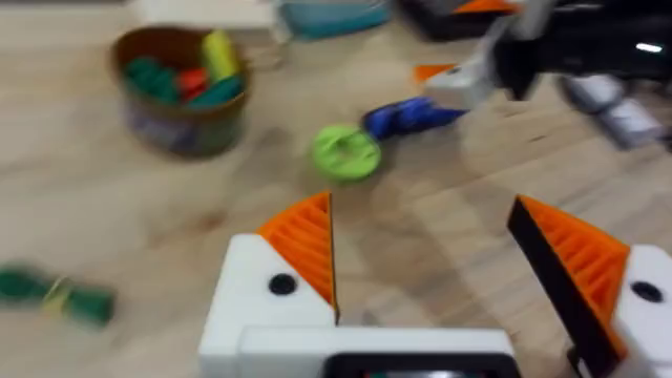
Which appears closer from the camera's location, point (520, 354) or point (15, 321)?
point (15, 321)

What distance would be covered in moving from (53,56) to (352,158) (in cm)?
41.0

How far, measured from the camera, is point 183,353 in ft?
1.139

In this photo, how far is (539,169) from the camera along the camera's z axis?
0.657m

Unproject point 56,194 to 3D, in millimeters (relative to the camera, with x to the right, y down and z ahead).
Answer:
(-283, 2, 391)

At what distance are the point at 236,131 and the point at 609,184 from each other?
658 millimetres

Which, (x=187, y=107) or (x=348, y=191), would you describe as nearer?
(x=187, y=107)

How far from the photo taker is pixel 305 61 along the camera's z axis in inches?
25.28

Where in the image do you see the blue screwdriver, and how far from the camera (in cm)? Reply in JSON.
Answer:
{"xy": [404, 117], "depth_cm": 55.6}

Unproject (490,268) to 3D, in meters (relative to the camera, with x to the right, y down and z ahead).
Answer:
(0.207, 0.099, 0.502)

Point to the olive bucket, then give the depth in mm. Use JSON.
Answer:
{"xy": [181, 88], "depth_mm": 427}

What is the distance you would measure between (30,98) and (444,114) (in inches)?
21.84

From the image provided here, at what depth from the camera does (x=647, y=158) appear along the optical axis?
0.784 meters

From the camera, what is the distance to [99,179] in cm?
41.4

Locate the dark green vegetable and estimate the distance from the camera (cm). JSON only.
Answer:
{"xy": [53, 294], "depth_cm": 34.1}

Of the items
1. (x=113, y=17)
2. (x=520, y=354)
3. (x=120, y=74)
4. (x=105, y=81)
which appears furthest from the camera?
(x=113, y=17)

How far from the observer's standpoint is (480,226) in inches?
21.25

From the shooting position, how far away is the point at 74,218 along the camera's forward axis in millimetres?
383

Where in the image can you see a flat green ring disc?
[347, 152]

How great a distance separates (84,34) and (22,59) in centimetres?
8.8

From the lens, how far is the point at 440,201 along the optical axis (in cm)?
54.5
